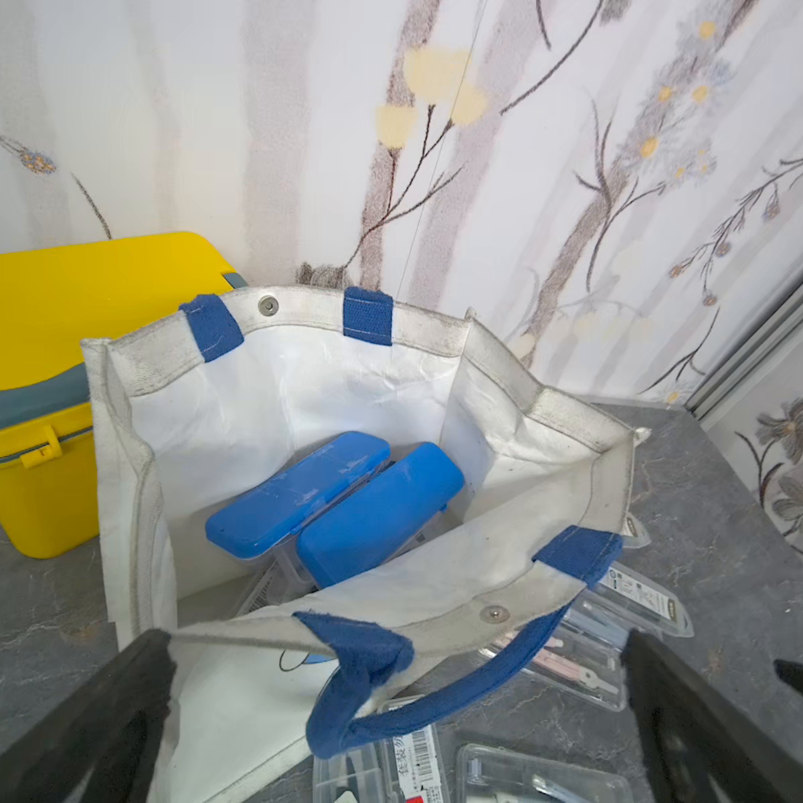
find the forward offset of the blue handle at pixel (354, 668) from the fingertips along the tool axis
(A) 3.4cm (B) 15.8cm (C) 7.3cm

A

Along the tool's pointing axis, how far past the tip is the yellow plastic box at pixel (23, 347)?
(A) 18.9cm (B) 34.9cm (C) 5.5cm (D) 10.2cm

A

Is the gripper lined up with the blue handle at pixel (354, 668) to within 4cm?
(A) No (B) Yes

A

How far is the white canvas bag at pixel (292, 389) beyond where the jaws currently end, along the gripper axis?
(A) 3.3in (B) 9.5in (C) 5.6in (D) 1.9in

B

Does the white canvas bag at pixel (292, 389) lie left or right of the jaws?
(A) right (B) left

B

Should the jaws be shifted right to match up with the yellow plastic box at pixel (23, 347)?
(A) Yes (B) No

B

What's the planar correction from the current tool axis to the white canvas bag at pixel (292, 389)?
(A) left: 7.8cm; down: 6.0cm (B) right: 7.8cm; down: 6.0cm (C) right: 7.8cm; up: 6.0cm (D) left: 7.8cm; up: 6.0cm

A

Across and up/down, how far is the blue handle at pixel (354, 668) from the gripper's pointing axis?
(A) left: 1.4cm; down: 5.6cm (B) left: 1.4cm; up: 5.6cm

A

